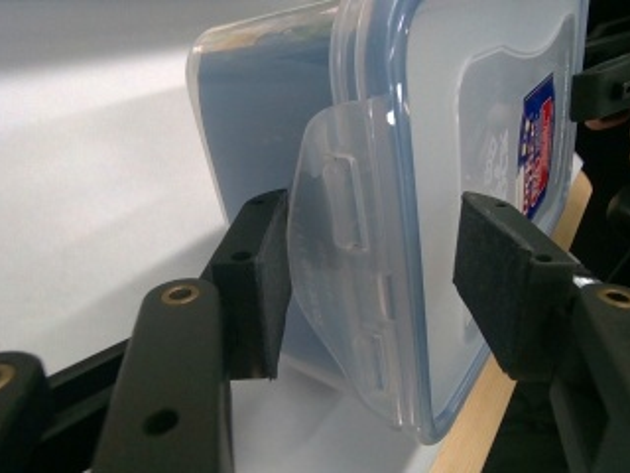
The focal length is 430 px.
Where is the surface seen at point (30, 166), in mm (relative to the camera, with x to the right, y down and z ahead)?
(-102, -25, 162)

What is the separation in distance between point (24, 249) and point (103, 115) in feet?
0.231

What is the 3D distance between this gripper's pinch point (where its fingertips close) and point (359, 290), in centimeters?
1.5

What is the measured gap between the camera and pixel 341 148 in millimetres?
101

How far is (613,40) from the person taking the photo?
0.739 ft

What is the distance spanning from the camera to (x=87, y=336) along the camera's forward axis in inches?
5.49

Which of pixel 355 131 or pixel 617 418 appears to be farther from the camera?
pixel 355 131

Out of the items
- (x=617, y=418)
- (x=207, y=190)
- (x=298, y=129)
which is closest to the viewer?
(x=617, y=418)

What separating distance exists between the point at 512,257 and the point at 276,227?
5.4 cm

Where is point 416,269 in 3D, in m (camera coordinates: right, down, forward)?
(0.025, 0.008, 0.103)

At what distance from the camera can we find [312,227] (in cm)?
11.8

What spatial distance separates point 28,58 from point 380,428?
21.0cm

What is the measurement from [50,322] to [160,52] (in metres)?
0.150

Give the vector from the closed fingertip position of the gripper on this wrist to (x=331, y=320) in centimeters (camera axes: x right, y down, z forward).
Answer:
(-1.3, 2.3, 2.0)

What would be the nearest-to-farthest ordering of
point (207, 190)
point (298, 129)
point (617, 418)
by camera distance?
point (617, 418) < point (298, 129) < point (207, 190)

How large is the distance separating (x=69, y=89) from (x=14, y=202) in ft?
0.202

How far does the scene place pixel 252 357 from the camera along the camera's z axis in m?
0.086

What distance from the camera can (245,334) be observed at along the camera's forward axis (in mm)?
85

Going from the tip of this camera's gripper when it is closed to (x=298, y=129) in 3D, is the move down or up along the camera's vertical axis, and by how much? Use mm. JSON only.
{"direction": "up", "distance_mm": 32}

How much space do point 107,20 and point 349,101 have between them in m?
0.183

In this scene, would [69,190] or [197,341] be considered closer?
[197,341]

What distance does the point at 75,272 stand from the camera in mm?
148

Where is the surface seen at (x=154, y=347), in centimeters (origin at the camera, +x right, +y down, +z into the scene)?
(-2.3, 1.6, 6.5)

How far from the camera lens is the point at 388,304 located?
0.110m

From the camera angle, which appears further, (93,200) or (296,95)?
(93,200)

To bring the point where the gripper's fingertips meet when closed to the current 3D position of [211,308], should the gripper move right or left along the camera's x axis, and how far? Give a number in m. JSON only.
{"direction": "left", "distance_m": 0.036}

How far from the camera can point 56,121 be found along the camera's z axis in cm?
17.6
